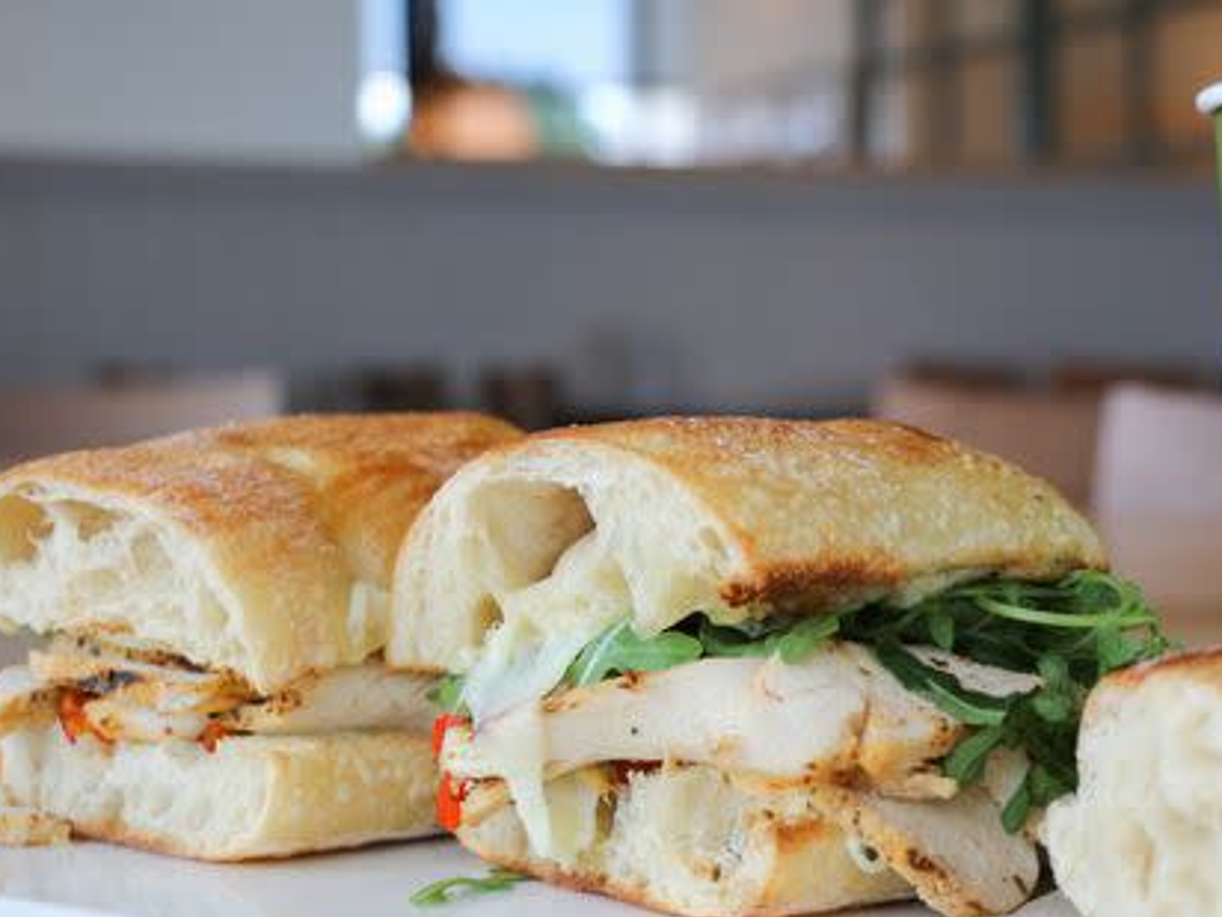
I want to know how far the bread bottom slice @ <695, 850> is from the grilled chicken sandwich @ <757, 663>.
Answer: Roughly 3.0 centimeters.
